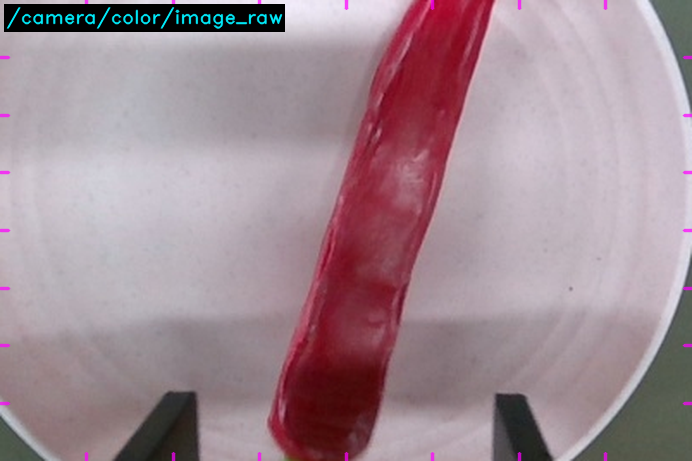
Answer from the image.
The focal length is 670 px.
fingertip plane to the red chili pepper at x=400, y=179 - 1.4 cm
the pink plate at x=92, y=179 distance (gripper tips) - 9.4 cm
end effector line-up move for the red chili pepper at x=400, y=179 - right by 1.4 cm, up by 5.9 cm
